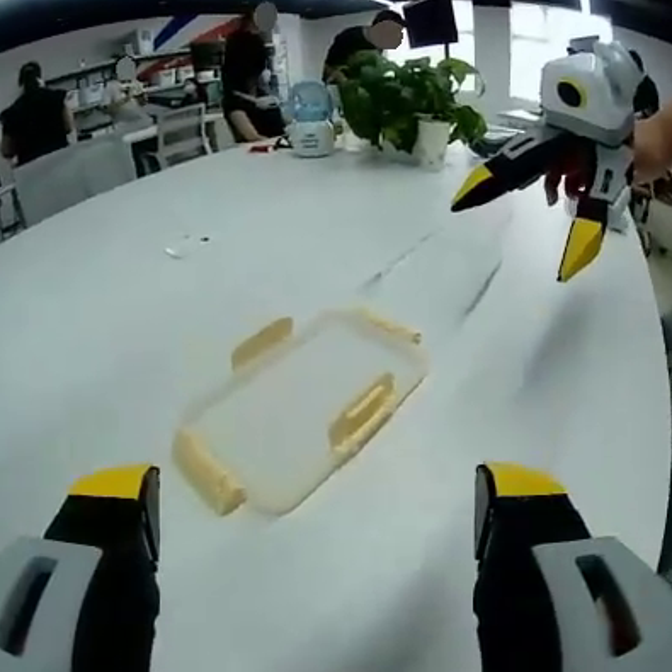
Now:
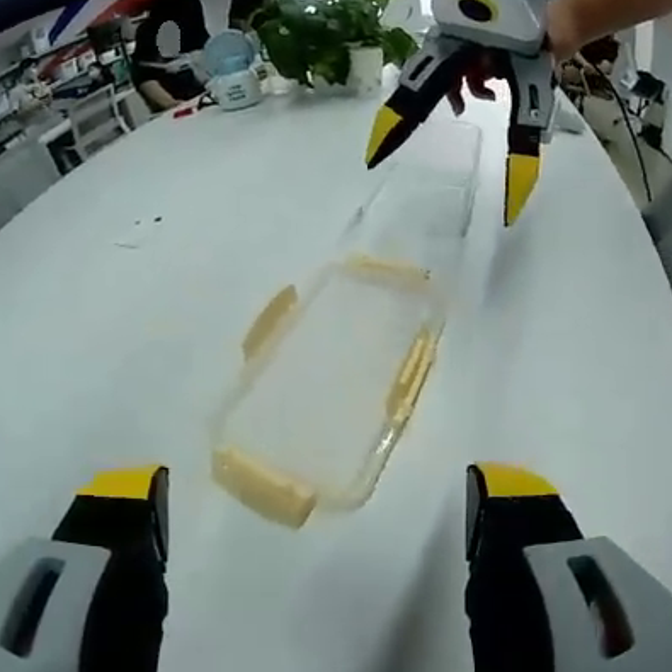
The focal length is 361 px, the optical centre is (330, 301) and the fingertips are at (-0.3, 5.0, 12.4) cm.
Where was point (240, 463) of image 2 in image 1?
[194, 447]
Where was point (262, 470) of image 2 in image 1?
[209, 457]
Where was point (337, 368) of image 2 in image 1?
[307, 396]
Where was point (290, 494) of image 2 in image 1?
[222, 483]
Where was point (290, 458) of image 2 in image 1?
[239, 457]
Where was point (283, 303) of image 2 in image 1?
[278, 332]
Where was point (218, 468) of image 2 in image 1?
[177, 447]
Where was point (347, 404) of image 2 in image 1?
[305, 427]
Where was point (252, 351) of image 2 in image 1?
[240, 363]
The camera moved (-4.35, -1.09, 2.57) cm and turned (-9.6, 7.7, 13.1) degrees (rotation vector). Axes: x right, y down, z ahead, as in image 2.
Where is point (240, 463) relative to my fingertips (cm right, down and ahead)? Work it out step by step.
Match in image 1: (194, 447)
Lens distortion: significant, but it mostly cancels in the depth
Without the rotation = (194, 447) rotated by (9.6, -7.7, -13.1) degrees = (176, 418)
Shift in x = 176 − 240 = -64 px
Pixels from centre = 176 − 330 = -154 px
Depth = (focal length × move right − pixels from centre × move ahead) / shift = (361 × (-4.35) − (-154) × 2.57) / (-64) = (-1570.35 − (-395.78)) / (-64) = -1174.57 / (-64) = 18.4 cm
Right of the camera ≈ -5.0 cm
Down from the camera ≈ 9.1 cm
From the fingertips = (right, down, depth) − fingertips = (-5.0, 9.1, 18.4) − (-0.3, 5.0, 12.4) = (-4.7, 4.1, 6.0) cm
If I closed now, would that point be between the fingertips? no
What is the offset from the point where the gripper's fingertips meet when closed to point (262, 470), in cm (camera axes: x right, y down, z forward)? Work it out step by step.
Match in image 1: (209, 457)
Lens distortion: significant, but it mostly cancels in the depth
Without the rotation = (209, 457) rotated by (9.6, -7.7, -13.1) degrees = (194, 423)
Shift in x = 194 − 262 = -68 px
Pixels from centre = 194 − 330 = -136 px
Depth = (focal length × move right − pixels from centre × move ahead) / shift = (361 × (-4.35) − (-136) × 2.57) / (-68) = (-1570.35 − (-349.52)) / (-68) = -1220.83 / (-68) = 18.0 cm
Right of the camera ≈ -3.7 cm
Down from the camera ≈ 9.3 cm
From the fingertips = (right, down, depth) − fingertips = (-3.7, 9.3, 18.0) − (-0.3, 5.0, 12.4) = (-3.4, 4.3, 5.6) cm
If I closed now, would that point be between the fingertips? no
